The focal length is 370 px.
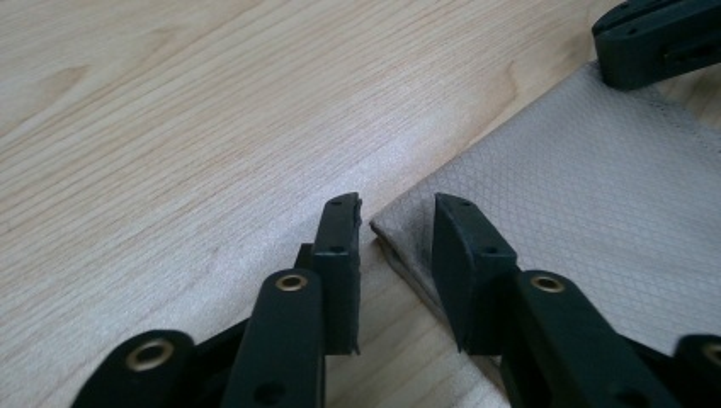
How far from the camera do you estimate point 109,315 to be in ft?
0.329

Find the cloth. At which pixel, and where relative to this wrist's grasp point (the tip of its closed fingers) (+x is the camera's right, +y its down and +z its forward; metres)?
(594,196), offset (0.058, -0.010, -0.008)

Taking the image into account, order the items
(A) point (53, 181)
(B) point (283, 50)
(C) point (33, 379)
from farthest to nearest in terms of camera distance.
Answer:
1. (B) point (283, 50)
2. (A) point (53, 181)
3. (C) point (33, 379)

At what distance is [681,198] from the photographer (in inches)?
4.19

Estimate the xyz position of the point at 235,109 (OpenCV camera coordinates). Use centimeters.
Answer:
(-4.5, -3.4, 13.2)

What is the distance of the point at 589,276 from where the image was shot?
9.5cm

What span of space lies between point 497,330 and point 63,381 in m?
0.106

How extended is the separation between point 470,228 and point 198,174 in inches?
3.49

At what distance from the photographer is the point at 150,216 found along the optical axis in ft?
0.371

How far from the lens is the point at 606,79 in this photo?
141 millimetres

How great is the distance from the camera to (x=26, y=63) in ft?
0.443

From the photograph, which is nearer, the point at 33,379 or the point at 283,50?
the point at 33,379

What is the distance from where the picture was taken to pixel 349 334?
0.256 ft

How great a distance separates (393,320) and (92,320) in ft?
0.270

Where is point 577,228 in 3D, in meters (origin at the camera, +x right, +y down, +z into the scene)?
(0.059, 0.007, 0.100)

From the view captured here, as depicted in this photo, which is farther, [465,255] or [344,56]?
[344,56]

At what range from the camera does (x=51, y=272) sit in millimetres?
104

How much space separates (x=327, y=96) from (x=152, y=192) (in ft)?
0.223
